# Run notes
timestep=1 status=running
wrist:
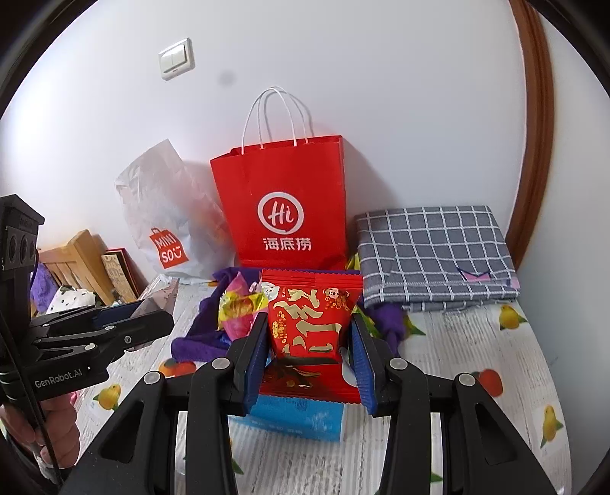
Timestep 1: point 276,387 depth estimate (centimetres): 10.0
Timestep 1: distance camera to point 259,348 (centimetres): 9.1
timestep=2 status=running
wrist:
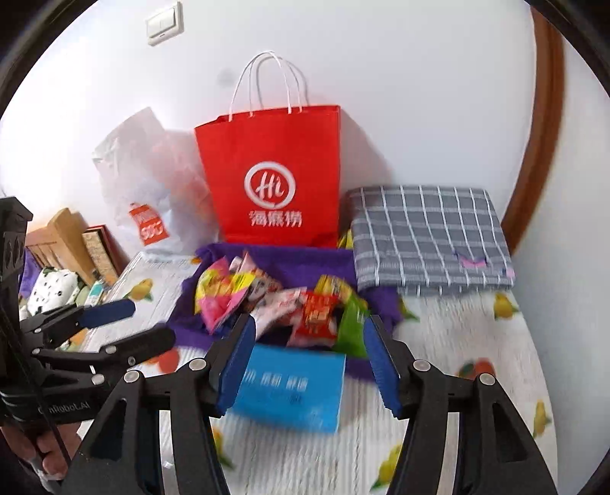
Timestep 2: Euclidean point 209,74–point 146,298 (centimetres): 45.8
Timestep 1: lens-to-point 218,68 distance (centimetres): 34.0
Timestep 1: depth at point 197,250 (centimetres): 45.1
